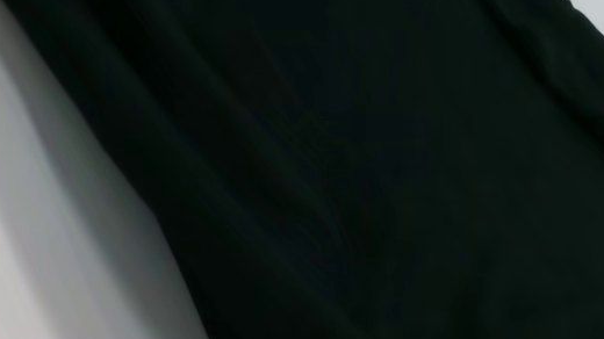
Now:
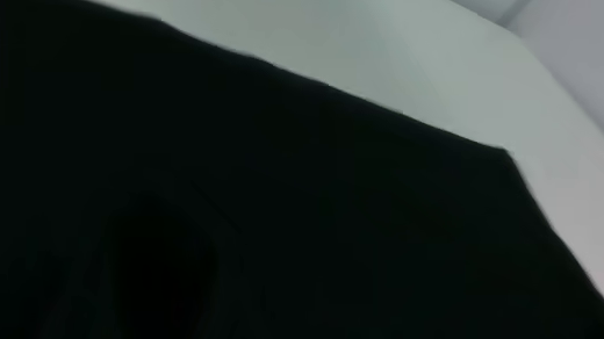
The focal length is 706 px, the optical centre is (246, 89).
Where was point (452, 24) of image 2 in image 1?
out of view
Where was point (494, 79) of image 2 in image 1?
out of view
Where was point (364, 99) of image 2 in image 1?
out of view
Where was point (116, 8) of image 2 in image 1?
out of view
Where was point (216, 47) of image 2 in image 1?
out of view
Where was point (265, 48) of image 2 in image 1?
out of view
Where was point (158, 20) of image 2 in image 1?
out of view
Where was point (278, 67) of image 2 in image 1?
out of view
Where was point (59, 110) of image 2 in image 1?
out of view
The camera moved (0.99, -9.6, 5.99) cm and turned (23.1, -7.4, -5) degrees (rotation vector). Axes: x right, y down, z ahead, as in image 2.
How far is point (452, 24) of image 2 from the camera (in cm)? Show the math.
Same point in image 1: out of view, so can't triangulate
Estimated depth ≈ 99.0 cm
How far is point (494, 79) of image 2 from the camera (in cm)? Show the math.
Same point in image 1: out of view, so can't triangulate
Estimated depth ≈ 89.6 cm
